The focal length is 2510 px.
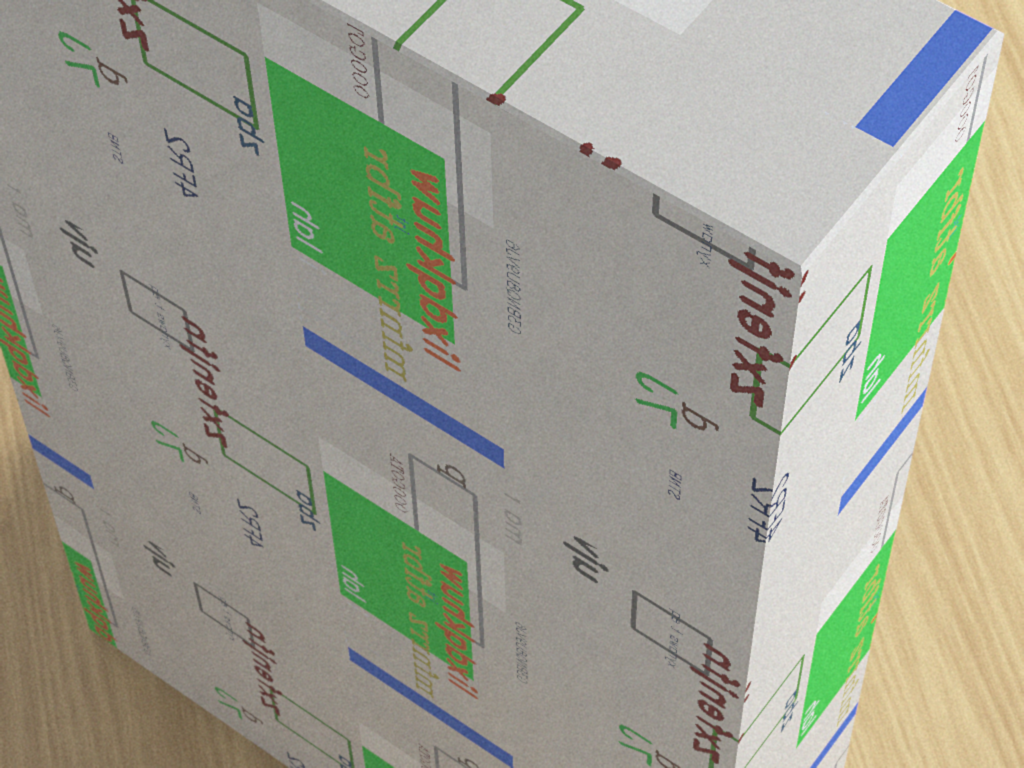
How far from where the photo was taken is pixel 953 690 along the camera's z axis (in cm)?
64.2

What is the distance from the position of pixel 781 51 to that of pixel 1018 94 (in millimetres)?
412

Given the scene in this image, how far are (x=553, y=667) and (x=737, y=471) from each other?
0.109 metres

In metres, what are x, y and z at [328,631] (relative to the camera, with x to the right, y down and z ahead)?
(-0.040, 0.054, 0.547)

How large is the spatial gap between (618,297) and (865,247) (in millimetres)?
38

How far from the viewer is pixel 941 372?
2.290 feet

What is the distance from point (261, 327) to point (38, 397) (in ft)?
0.380

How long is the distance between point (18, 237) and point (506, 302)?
144mm

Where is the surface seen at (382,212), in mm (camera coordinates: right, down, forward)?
(-21, -27, 400)

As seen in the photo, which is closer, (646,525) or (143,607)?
(646,525)

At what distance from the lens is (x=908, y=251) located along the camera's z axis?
1.248ft

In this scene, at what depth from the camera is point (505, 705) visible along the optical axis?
513 millimetres

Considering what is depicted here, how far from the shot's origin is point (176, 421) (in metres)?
0.516

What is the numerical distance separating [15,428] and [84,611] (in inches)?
2.74

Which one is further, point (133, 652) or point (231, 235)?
point (133, 652)

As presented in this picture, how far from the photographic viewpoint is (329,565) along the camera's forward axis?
1.704 feet

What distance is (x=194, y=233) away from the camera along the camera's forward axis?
0.448 metres

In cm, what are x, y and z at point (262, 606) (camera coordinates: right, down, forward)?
(-5.6, 5.0, 56.2)

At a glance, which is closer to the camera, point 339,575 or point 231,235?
point 231,235

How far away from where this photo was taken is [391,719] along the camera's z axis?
1.840 feet

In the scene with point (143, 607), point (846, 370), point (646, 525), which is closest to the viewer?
point (846, 370)

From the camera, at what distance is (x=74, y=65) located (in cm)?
43.1

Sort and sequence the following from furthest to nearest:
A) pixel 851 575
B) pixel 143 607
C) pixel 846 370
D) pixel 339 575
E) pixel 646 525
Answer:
pixel 143 607
pixel 339 575
pixel 851 575
pixel 646 525
pixel 846 370
